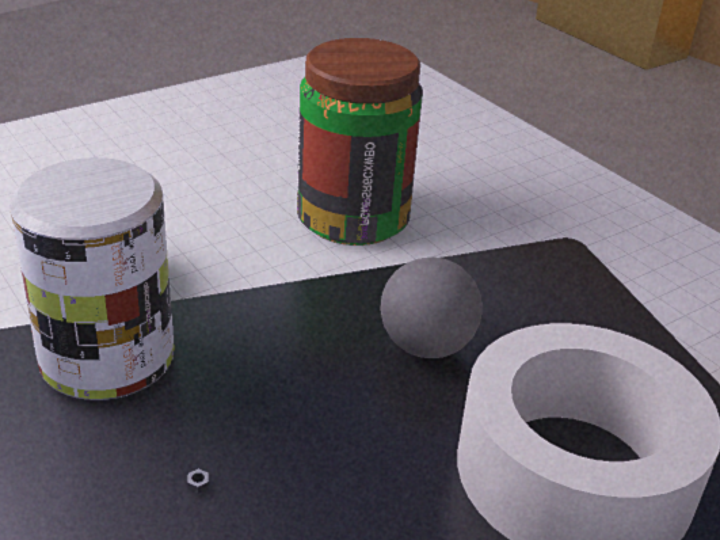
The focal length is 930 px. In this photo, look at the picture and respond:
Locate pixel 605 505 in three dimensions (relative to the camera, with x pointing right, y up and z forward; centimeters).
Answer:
(10.4, -9.9, 40.1)

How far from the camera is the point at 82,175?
0.465 metres

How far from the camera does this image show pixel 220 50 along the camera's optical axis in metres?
2.644

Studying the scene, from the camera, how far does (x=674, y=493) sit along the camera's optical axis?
0.404 m

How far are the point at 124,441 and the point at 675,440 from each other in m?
0.265

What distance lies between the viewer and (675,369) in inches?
18.38

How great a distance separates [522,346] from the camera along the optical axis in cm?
47.4

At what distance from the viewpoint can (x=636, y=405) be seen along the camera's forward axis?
0.476 metres

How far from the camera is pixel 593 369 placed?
1.580 feet

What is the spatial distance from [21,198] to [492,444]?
25.1 cm

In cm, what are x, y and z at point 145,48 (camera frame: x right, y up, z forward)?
(-61.3, 63.4, 263.2)

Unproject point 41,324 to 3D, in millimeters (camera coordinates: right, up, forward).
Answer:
(-161, -28, 466)

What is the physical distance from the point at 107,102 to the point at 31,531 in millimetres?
453

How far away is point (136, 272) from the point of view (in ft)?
1.482

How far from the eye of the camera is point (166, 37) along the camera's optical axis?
2705 millimetres
